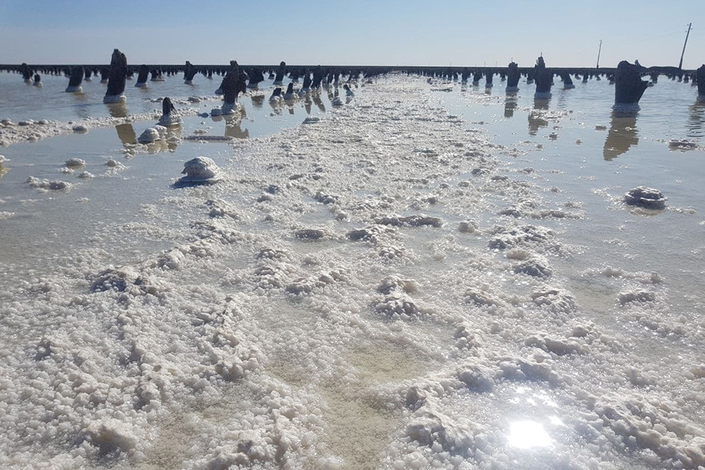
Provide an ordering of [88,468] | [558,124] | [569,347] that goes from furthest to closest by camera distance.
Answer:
[558,124], [569,347], [88,468]

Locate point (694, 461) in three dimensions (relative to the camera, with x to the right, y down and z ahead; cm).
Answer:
(182, 120, 221)

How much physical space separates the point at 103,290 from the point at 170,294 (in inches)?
24.3

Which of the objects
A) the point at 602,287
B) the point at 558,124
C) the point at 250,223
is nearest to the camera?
the point at 602,287

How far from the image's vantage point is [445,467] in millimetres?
2172

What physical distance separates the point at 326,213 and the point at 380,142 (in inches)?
249

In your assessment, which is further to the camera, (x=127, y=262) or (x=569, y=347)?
(x=127, y=262)

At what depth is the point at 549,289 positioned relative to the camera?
3.86 metres

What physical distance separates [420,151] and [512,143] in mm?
3231

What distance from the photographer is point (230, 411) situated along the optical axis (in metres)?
2.53

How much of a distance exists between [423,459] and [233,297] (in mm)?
2208

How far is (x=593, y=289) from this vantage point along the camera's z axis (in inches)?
156

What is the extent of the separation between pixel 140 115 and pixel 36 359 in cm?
1881

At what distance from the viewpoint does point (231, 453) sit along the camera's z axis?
86.2 inches

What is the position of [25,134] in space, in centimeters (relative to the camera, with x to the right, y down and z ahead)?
(-979, -300, 1241)

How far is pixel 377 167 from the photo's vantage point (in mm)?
8984

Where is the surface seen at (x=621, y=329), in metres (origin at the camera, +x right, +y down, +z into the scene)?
(2.16, 0.76, 3.33)

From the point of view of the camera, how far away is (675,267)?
4.36m

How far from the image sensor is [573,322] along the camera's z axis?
3.40 metres

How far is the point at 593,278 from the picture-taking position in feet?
13.6

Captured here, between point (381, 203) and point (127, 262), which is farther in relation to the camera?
point (381, 203)

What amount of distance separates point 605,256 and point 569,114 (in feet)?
58.4

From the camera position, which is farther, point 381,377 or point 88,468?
point 381,377
